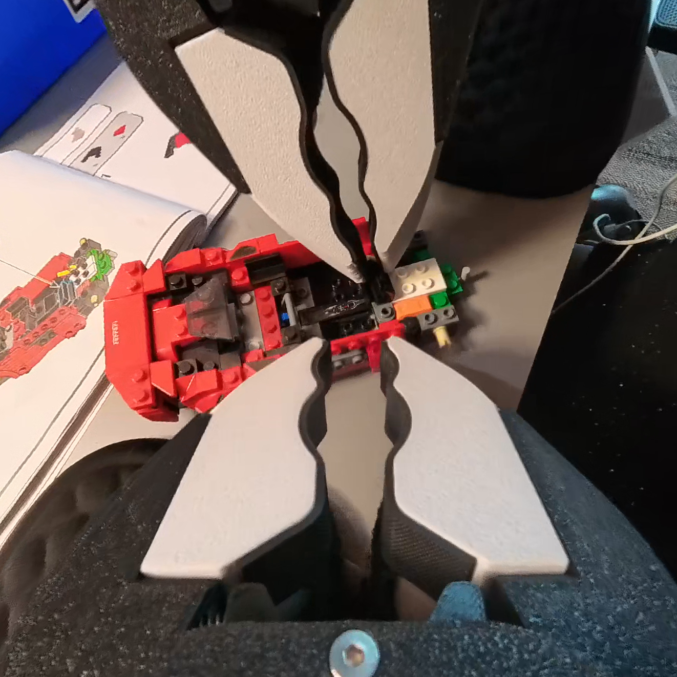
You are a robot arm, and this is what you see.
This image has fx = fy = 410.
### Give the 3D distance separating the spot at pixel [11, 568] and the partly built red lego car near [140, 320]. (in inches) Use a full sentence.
The estimated distance from the partly built red lego car near [140, 320] to the spot at pixel [11, 568] is 3.8 in.

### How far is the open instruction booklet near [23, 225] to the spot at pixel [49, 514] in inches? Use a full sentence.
The open instruction booklet near [23, 225] and the spot at pixel [49, 514] are 6.0 in apart.

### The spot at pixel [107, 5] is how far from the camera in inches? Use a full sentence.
The spot at pixel [107, 5] lies at roughly 4.2 in from the camera.

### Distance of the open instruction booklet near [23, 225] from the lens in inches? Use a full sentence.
The z-distance from the camera to the open instruction booklet near [23, 225] is 8.7 in.

